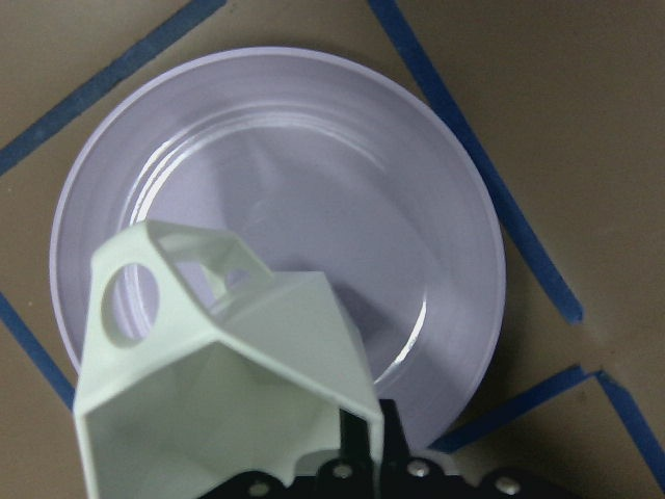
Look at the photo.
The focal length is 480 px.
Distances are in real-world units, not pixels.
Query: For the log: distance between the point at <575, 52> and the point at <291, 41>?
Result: About 0.125 m.
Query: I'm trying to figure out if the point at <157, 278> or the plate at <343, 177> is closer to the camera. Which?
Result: The point at <157, 278>.
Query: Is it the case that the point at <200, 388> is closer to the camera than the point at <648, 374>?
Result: Yes.
